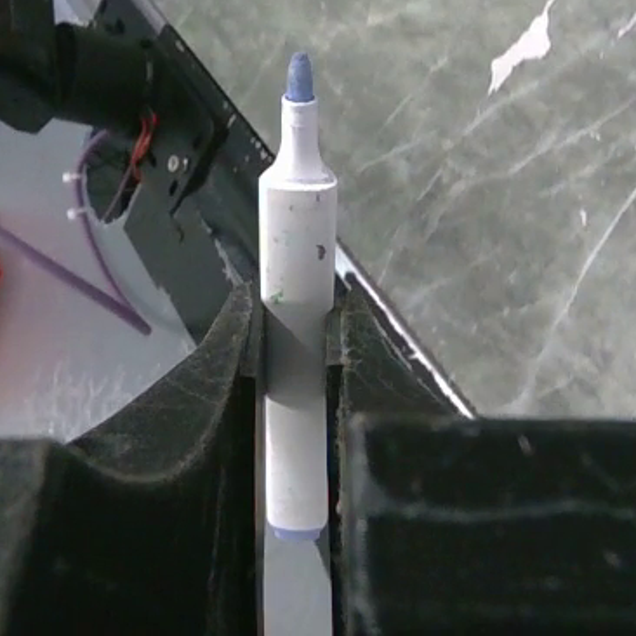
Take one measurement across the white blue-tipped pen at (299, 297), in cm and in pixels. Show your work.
Real size ~ 1.2 cm
Edge pixels: (261, 297), (332, 297)
Size in the image = 332 - 261 = 71 px
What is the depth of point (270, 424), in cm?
12.8
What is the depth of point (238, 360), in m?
0.105
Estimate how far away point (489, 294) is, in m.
0.312
